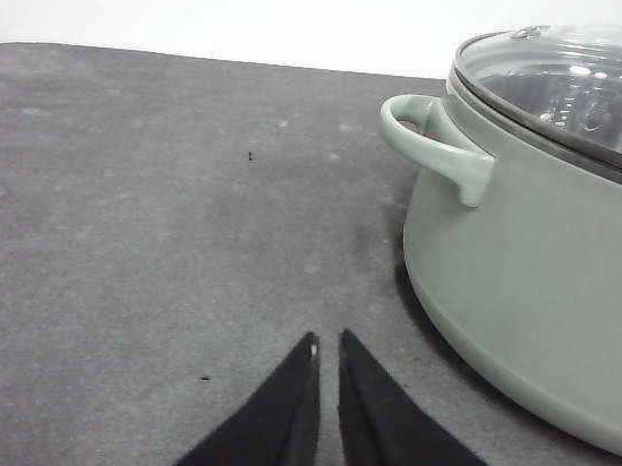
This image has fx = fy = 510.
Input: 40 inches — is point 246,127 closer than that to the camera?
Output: Yes.
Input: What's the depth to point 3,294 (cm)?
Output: 29.8 centimetres.
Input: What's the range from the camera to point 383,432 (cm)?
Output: 8.4 centimetres.
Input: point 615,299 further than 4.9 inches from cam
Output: Yes.
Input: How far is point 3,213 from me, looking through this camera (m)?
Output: 0.363 metres.
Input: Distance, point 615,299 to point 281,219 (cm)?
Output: 24.4 centimetres.
